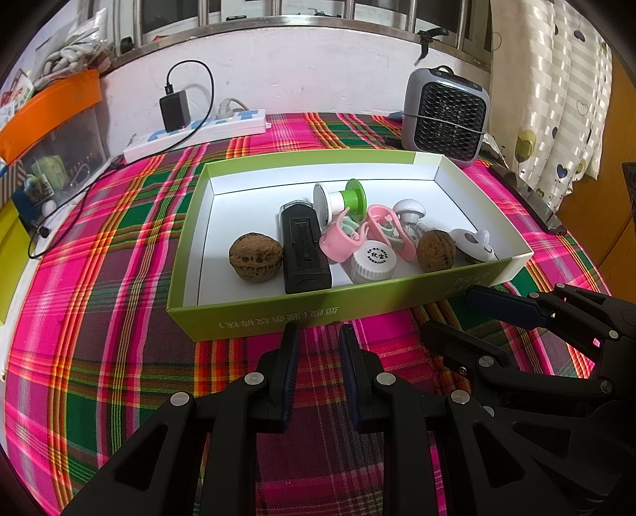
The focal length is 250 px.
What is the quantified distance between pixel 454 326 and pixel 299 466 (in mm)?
120

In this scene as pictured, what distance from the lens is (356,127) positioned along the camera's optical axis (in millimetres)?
371

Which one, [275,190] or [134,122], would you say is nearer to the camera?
[275,190]

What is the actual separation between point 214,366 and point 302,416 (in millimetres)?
52

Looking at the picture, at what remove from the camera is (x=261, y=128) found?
32.7 cm

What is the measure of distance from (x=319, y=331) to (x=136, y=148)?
16.18 inches

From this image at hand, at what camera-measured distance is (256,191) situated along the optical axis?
0.21m

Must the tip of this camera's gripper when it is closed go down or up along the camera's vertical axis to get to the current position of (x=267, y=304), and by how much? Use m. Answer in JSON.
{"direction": "up", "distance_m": 0.019}

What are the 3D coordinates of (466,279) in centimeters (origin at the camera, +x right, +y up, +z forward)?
(9.1, -0.6, 12.9)

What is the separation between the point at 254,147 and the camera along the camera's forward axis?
0.956 feet

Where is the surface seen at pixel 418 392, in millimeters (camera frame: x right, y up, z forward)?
(35, -42, 71)

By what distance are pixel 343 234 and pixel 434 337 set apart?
7.6 cm

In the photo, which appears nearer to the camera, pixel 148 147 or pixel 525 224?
pixel 525 224

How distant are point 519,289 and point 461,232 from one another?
7.6 centimetres

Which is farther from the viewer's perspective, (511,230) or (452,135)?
(452,135)

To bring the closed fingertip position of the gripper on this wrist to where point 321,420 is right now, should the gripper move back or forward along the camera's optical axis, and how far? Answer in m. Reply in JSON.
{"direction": "back", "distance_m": 0.030}

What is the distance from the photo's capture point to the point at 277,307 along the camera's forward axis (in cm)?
10.7

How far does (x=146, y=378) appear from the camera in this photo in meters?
0.10

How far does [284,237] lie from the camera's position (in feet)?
0.49

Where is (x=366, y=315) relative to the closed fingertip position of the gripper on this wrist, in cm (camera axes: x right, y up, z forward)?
(2.7, 0.9, 0.2)

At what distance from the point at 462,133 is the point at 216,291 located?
33.2 cm

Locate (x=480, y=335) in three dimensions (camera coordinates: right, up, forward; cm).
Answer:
(10.6, -4.3, 12.9)

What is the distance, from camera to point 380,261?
13.9cm

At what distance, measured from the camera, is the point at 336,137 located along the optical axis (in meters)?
0.33

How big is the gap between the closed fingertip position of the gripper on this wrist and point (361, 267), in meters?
0.04

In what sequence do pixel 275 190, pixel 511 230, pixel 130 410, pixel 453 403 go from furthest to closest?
pixel 275 190 → pixel 511 230 → pixel 130 410 → pixel 453 403

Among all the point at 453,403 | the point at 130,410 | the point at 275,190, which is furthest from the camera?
the point at 275,190
